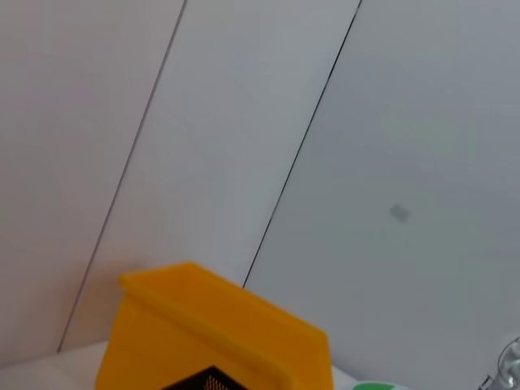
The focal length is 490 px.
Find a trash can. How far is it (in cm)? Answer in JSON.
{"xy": [212, 333], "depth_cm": 44.2}
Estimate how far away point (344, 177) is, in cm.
81.6
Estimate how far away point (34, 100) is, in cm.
37.6
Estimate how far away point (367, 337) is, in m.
0.803
